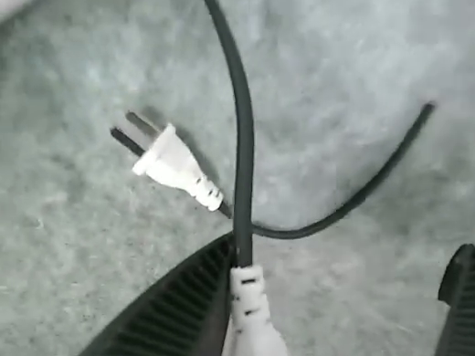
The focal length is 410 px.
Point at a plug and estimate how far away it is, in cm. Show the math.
Position in the image: (166, 161)
Opposite edges: (150, 176), (189, 149)
Size in pixels = sqrt((189 - 150)^2 + (176 - 149)^2) = 47 px
Physical size: about 1.9 cm
Distance from the camera = focal length * physical size / size in pixels = 410 * 1.9 / 47 = 16.6 cm
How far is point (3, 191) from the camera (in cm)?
17.5
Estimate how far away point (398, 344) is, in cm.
21.2
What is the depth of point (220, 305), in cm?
10.3
